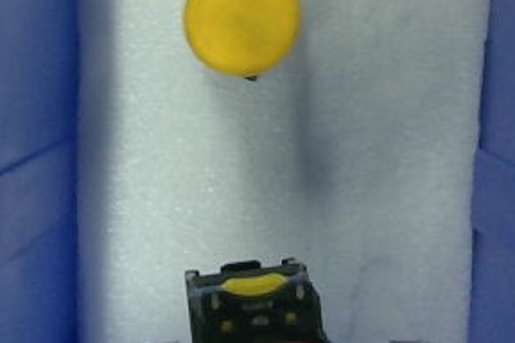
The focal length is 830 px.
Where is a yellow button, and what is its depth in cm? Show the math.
Location: (243, 6)
Edge pixels: (185, 17), (298, 17)
Size in the image = 298 - 185 = 113 px
Physical size ≈ 3.7 cm
Distance from the camera = focal length × physical size / size in the image = 830 × 3.7 / 113 = 27.2 cm
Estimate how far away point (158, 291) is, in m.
0.36
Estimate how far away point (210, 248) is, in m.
0.35
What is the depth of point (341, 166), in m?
0.35
